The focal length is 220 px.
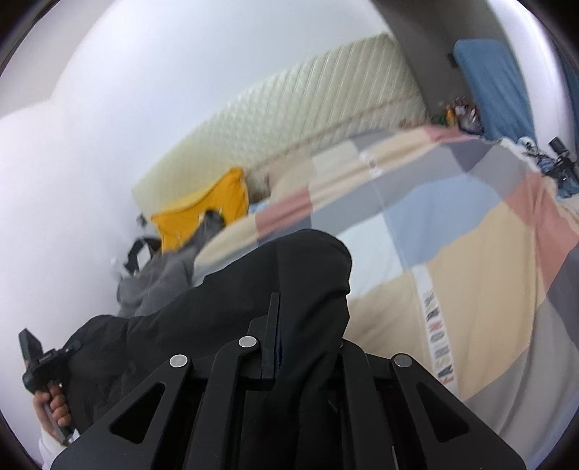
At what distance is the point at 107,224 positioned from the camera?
132.6 cm

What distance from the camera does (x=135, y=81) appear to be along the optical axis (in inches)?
32.51

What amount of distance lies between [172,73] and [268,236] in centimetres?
107.8

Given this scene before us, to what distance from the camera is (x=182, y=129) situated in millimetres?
1006

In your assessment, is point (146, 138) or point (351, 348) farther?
point (146, 138)

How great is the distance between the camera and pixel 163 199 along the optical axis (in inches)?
45.14

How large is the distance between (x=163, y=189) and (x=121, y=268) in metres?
0.610

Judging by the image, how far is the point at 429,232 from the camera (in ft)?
1.135

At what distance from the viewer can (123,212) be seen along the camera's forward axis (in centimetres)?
133.9

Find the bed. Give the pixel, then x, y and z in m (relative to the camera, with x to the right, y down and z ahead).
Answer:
(470, 260), at (0.284, 0.032, 0.259)

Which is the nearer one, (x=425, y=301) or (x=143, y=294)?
(x=425, y=301)

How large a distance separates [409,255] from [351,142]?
0.584 meters

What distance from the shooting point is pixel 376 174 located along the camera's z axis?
1.857 feet

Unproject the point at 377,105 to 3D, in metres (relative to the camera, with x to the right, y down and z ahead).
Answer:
(0.405, -0.609, 0.813)

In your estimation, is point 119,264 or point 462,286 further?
point 119,264

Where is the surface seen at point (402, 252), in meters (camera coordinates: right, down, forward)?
(0.201, 0.021, 0.354)

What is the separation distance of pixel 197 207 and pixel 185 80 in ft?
2.338

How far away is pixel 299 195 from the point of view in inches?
26.76
